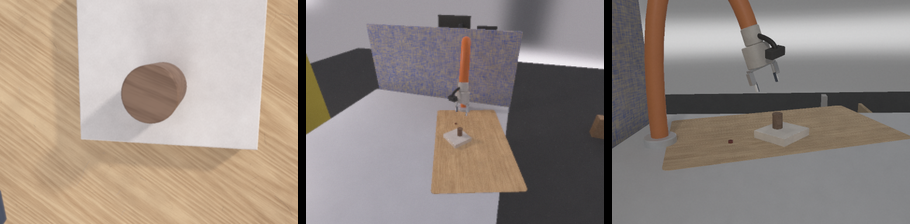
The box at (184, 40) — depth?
7.9 in
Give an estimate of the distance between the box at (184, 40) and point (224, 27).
1.0 in
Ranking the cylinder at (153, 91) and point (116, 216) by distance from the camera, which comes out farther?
Point (116, 216)
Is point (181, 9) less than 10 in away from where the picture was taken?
Yes
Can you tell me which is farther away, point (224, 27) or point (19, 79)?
Point (19, 79)
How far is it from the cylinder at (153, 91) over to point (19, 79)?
5.4 in
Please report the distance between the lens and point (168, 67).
7.0 in
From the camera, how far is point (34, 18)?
9.6 in
